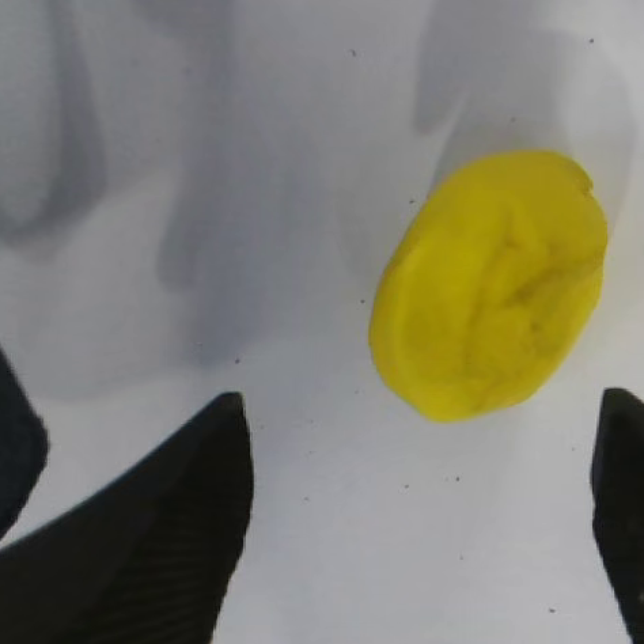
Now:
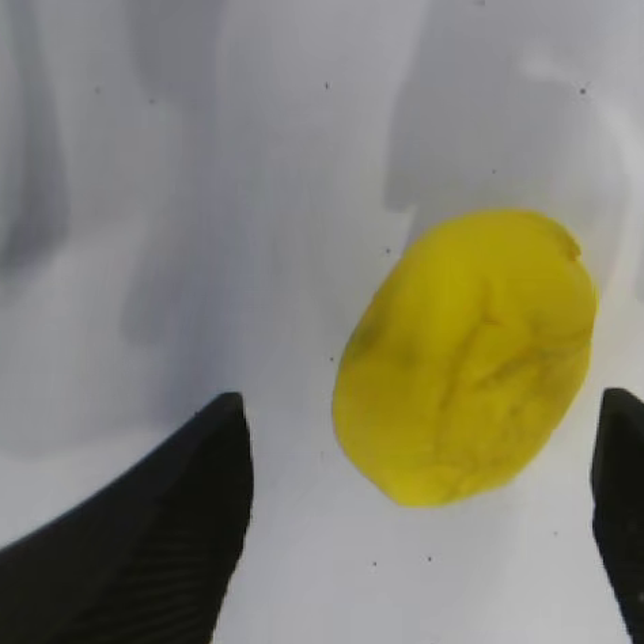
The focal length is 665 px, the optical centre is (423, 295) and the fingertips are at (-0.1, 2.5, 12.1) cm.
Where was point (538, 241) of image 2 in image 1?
[555, 173]
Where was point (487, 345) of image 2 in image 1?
[509, 267]
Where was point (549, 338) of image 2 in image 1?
[566, 260]
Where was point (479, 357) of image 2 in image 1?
[502, 278]
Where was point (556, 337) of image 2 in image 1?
[572, 259]
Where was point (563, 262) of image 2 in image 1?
[576, 194]
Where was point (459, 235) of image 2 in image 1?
[484, 171]
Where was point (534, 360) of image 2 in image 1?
[552, 280]
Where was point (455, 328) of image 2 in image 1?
[480, 252]
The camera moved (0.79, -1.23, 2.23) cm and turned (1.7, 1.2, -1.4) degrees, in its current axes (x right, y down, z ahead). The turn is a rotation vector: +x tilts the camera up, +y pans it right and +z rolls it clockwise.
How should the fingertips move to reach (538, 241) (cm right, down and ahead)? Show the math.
Match in image 1: (555, 173)
Lens distortion: small
Corrected for the turn = (555, 173) rotated by (-1.7, -1.2, 1.4) degrees = (543, 197)
Shift in y = 197 − 241 = -44 px
Pixels from centre = 197 − 295 = -98 px
Depth = (focal length × move down − pixels from centre × move ahead) / shift = (665 × (-1.23) − (-98) × 2.23) / (-44) = (-817.95 − (-218.54)) / (-44) = -599.41 / (-44) = 13.6 cm
Right of the camera = (x − centre x) × depth / focal length = (538 − 423) × 13.6 / 665 = 2.4 cm
Down from the camera = (y − centre y) × depth / focal length = (241 − 295) × 13.6 / 665 = -1.1 cm
From the fingertips = (right, down, depth) − fingertips = (2.4, -1.1, 13.6) − (-0.1, 2.5, 12.1) = (2.5, -3.6, 1.5) cm
Between the fingers? no
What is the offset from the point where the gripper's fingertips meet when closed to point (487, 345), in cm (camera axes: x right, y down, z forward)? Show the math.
Match in image 1: (509, 267)
Lens distortion: small
Corrected for the turn = (509, 267) rotated by (-1.7, -1.2, 1.4) degrees = (495, 289)
Shift in y = 289 − 345 = -56 px
Pixels from centre = 289 − 295 = -6 px
Depth = (focal length × move down − pixels from centre × move ahead) / shift = (665 × (-1.23) − (-6) × 2.23) / (-56) = (-817.95 − (-13.38)) / (-56) = -804.57 / (-56) = 14.4 cm
Right of the camera = (x − centre x) × depth / focal length = (487 − 423) × 14.4 / 665 = 1.4 cm
Down from the camera = (y − centre y) × depth / focal length = (345 − 295) × 14.4 / 665 = 1.1 cm
From the fingertips = (right, down, depth) − fingertips = (1.4, 1.1, 14.4) − (-0.1, 2.5, 12.1) = (1.5, -1.4, 2.3) cm
Between the fingers? no
